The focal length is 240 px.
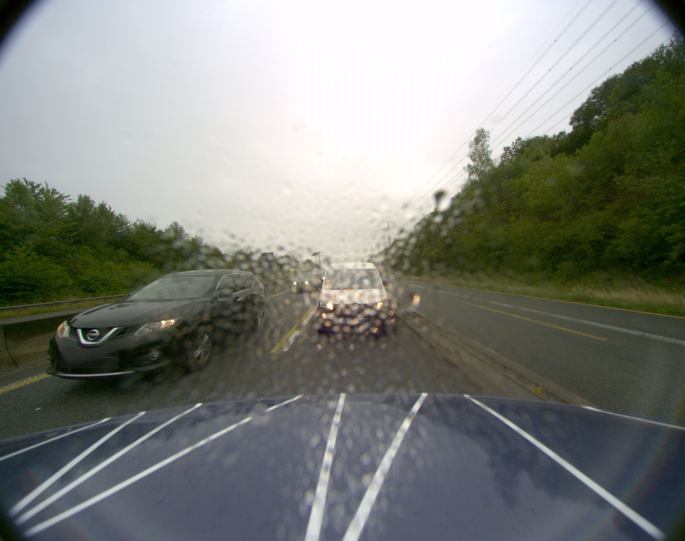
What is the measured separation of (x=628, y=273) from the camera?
11.1m

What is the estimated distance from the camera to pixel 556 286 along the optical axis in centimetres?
1330

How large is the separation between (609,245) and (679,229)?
3.27 meters

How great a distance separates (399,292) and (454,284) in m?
7.37

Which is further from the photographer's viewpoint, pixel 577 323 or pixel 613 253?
pixel 613 253

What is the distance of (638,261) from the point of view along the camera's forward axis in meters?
11.1

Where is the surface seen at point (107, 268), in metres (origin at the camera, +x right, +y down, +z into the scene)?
(-30.68, -0.64, 31.23)

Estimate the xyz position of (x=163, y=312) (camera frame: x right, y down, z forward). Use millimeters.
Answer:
(-2990, 654, 3983)

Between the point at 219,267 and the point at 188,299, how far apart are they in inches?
2537

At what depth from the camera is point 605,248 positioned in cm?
1235

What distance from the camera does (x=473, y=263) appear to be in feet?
78.4

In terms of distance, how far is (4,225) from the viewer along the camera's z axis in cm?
2286

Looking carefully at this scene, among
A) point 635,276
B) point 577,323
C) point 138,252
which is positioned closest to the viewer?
point 577,323

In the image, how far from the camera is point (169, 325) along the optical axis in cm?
347

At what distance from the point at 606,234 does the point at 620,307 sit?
640cm

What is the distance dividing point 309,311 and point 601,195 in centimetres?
2000

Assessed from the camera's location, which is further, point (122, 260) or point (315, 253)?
point (315, 253)

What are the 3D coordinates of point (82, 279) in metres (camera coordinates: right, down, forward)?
(-29.13, 0.69, 26.76)

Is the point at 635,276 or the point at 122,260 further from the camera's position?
the point at 122,260

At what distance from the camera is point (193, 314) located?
12.8 ft

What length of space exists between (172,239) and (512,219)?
53.8m

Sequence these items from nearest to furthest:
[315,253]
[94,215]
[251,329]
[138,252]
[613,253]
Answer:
[251,329] → [613,253] → [94,215] → [138,252] → [315,253]

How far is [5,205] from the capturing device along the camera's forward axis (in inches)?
1016
